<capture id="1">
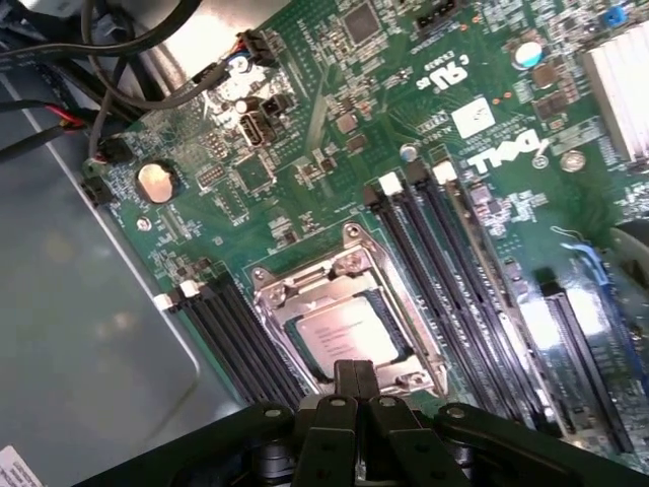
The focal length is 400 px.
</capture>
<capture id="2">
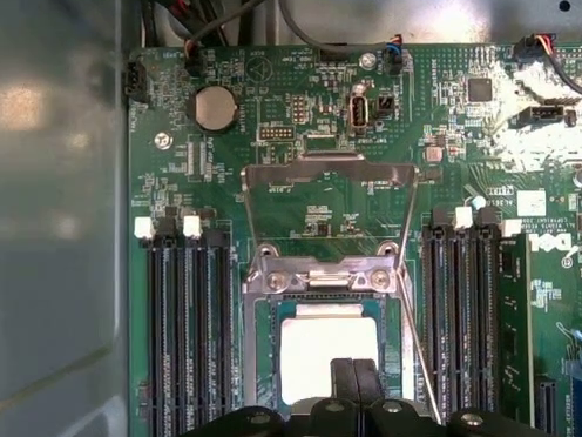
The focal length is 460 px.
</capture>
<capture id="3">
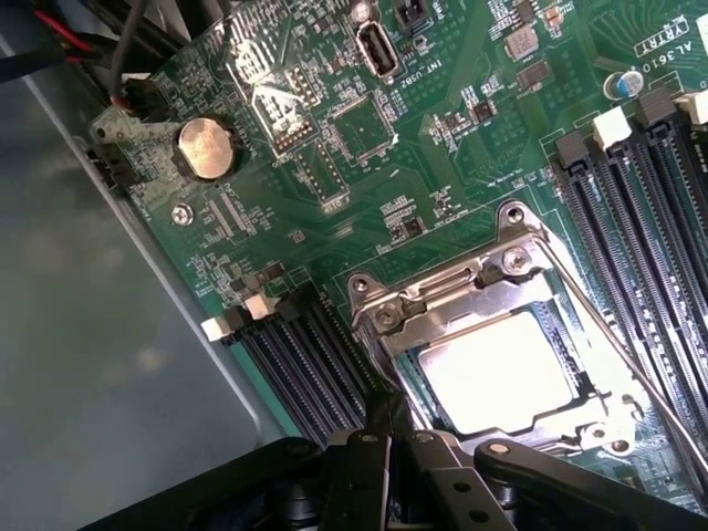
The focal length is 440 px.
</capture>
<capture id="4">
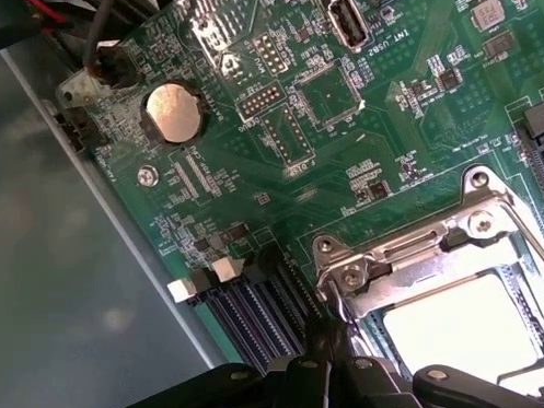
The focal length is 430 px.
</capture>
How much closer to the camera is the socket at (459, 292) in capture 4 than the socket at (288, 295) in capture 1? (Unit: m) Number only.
0.063
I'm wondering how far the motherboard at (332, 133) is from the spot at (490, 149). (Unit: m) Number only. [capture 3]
0.050
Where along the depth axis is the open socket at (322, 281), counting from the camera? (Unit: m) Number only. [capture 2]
0.204
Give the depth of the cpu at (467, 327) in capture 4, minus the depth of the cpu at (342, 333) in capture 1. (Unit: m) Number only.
-0.057
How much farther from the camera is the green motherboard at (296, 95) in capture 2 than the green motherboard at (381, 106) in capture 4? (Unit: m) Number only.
0.081
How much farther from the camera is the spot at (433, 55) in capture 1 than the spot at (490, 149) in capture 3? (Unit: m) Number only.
0.022
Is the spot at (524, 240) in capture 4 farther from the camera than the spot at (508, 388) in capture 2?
no
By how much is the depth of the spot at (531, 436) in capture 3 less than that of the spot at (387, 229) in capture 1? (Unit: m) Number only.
0.024
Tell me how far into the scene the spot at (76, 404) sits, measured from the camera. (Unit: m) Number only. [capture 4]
0.122
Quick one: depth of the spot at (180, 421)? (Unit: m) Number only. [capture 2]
0.209
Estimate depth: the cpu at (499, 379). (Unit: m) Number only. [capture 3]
0.149
